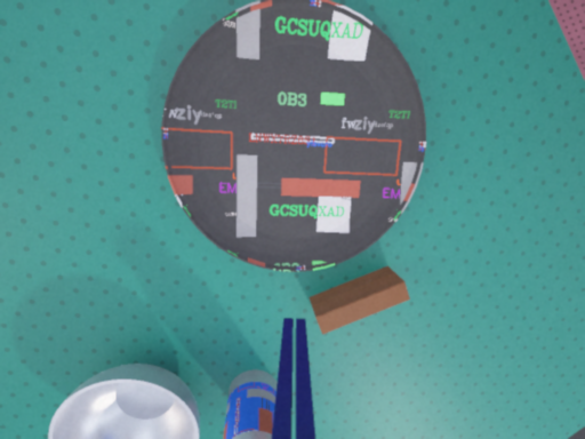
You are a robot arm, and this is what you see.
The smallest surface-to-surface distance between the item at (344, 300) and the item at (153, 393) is 0.120 m.
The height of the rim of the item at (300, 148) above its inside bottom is 0.012 m.
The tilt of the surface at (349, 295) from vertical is 0 deg.
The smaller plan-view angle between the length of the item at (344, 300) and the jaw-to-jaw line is 21 deg.
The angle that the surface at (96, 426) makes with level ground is 47 deg.
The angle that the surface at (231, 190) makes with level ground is 0 deg.
